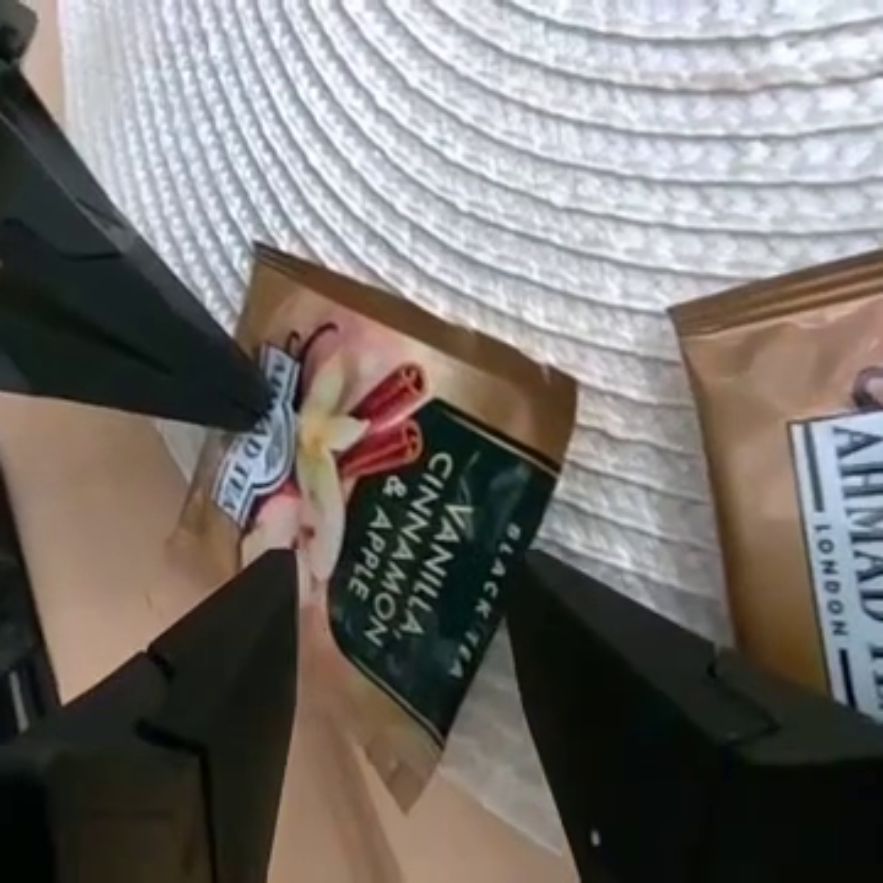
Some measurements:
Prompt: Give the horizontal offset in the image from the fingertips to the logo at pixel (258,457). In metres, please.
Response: left by 0.024 metres

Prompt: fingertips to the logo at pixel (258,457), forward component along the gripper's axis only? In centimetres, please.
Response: 3.2 centimetres

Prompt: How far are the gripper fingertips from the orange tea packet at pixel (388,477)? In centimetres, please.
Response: 1.5 centimetres

